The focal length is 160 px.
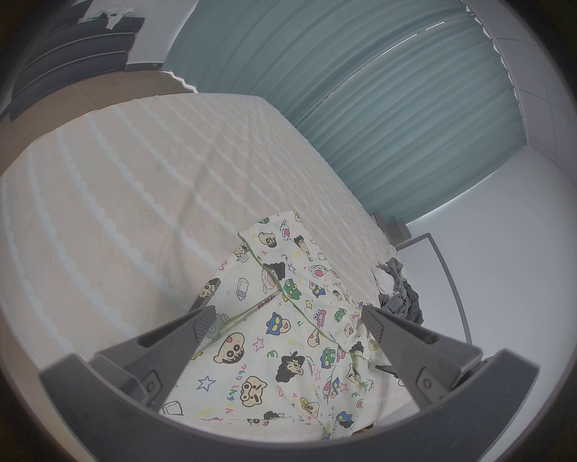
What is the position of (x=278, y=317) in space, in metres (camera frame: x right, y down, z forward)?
(-0.017, 0.158, 0.262)

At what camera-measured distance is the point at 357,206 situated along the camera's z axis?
1131 mm

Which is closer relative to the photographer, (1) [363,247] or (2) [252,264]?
(2) [252,264]

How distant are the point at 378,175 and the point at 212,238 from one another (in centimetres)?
162.8

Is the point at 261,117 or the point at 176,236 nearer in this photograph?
the point at 176,236

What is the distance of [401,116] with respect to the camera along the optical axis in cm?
94.5

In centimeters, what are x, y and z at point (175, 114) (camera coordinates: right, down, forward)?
(-30.9, -31.9, 30.4)

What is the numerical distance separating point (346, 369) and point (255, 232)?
41.7 centimetres

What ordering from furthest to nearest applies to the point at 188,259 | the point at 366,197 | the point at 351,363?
the point at 366,197 > the point at 351,363 > the point at 188,259

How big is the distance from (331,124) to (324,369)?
1.546 m

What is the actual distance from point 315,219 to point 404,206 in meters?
1.609

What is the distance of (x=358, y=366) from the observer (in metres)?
0.342

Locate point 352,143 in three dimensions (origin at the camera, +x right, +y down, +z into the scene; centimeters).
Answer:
(58.4, -78.7, 123.4)

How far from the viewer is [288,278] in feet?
1.075

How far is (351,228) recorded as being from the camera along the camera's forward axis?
78.9cm

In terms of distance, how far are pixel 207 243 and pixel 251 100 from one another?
36.04 inches

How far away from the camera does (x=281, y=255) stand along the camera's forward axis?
1.131 feet

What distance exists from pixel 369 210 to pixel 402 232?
47.0 centimetres

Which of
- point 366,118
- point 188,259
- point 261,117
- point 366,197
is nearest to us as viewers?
point 188,259

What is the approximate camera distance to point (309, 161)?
2.734 feet

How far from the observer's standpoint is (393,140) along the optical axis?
1.110 meters

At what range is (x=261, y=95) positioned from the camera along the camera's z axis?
1.084 meters

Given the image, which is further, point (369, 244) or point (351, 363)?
point (369, 244)
